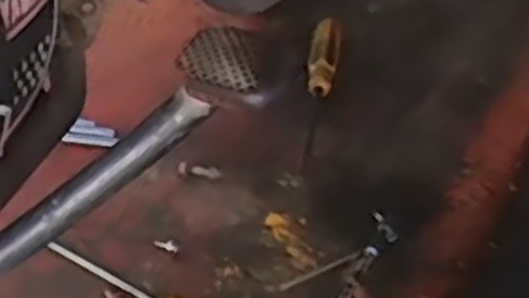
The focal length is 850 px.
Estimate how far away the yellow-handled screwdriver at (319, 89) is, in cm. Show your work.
Opposite edges: (327, 18), (303, 171)
Physical size parallel to the image plane ≈ 15.3 cm
Size in the image = sqrt((327 - 303)^2 + (171 - 18)^2) = 155 px
Distance = focal length * physical size / size in the image = 850 * 15.3 / 155 = 83.9 cm
